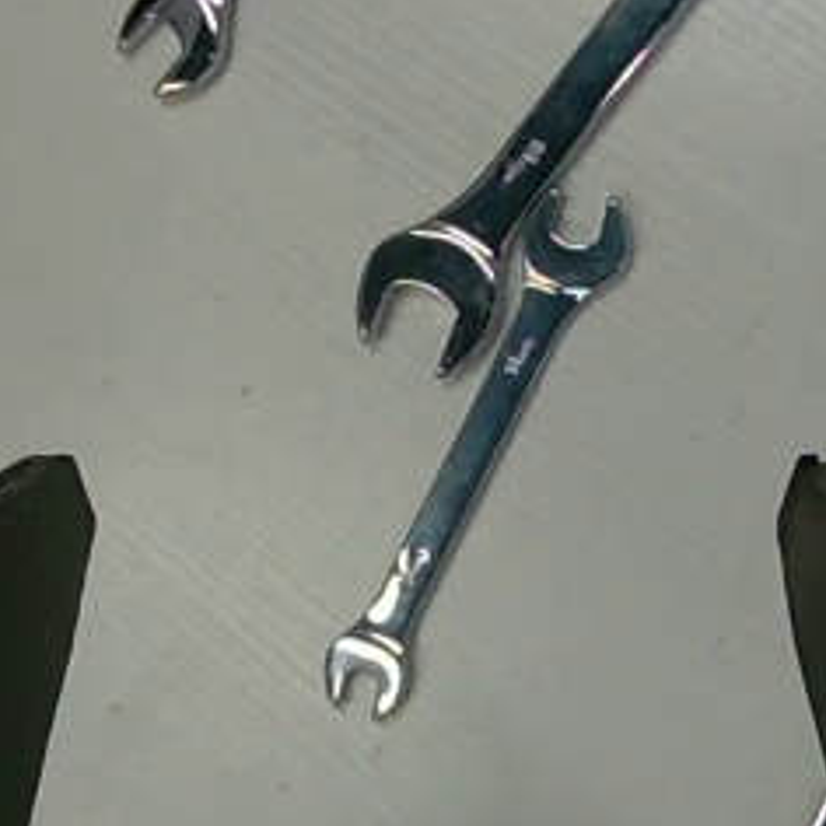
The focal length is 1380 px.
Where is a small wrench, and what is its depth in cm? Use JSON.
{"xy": [565, 274], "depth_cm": 31.5}
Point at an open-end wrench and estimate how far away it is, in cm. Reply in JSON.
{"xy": [194, 1], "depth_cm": 34.8}
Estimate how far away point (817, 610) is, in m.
0.134
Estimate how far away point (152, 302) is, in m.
0.352
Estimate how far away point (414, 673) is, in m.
0.325
